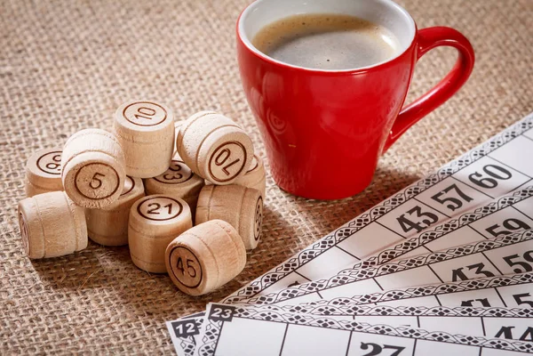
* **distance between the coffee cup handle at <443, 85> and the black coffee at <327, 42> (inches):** 1.8
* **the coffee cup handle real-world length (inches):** 2.0
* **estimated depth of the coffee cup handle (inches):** 16.5
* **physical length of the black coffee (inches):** 2.0
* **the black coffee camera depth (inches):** 16.0
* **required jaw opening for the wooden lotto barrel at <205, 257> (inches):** 0.8
